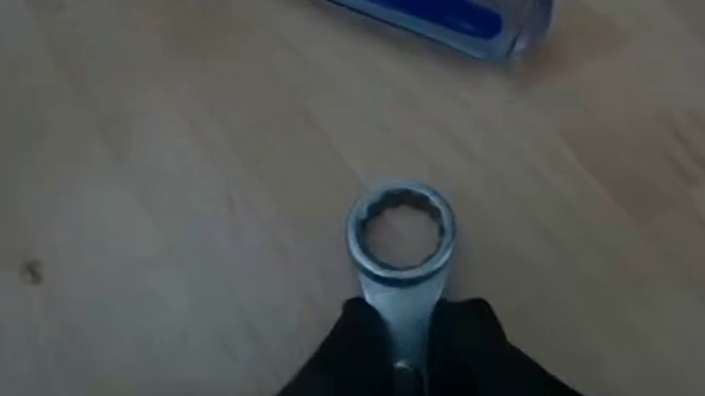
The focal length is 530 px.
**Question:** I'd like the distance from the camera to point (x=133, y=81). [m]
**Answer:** Around 0.119 meters.

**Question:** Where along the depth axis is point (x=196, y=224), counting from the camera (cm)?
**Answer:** Around 11.0 centimeters.

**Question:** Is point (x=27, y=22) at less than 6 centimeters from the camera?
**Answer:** No.

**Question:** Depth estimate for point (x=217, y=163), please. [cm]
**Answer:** Around 11.3 centimeters.

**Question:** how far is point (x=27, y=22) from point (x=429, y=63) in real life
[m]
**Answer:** Around 0.093 meters.

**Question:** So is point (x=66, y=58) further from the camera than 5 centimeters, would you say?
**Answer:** Yes.

